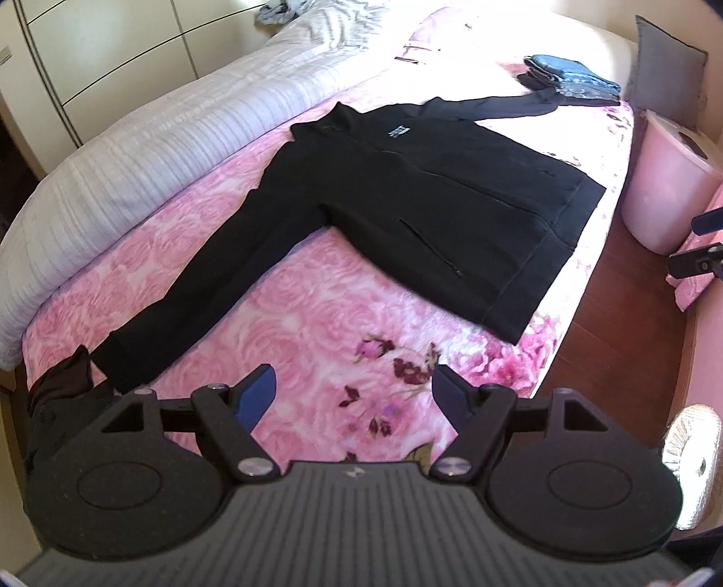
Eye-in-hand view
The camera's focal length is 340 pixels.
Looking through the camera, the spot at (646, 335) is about 0.83 m away.
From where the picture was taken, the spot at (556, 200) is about 0.50 m away.
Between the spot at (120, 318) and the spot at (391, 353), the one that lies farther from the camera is the spot at (120, 318).
